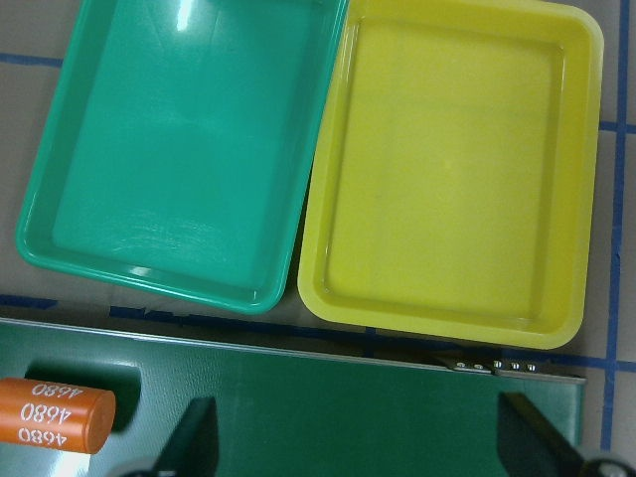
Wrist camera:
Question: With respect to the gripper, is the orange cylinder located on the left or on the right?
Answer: Left

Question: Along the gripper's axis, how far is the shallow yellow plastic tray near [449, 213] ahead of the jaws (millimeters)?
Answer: 298mm

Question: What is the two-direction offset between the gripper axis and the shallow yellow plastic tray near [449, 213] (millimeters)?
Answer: Right by 113mm, up by 50mm

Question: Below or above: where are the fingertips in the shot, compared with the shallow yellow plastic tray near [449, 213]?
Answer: Below

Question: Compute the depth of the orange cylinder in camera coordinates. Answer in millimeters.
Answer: 338mm

